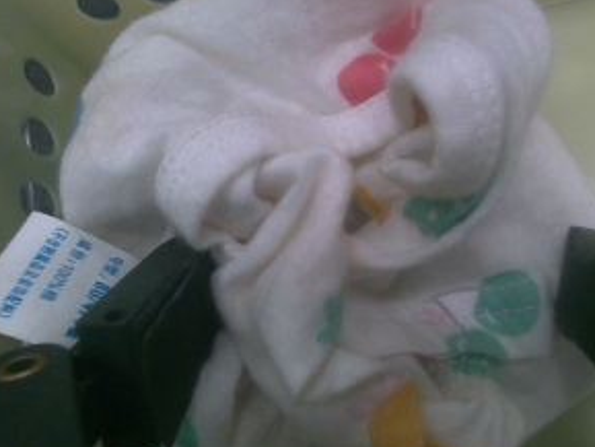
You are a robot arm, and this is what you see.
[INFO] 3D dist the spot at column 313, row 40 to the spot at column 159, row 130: 3.0 centimetres
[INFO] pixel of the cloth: column 324, row 134
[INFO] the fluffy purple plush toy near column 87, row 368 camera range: Not visible
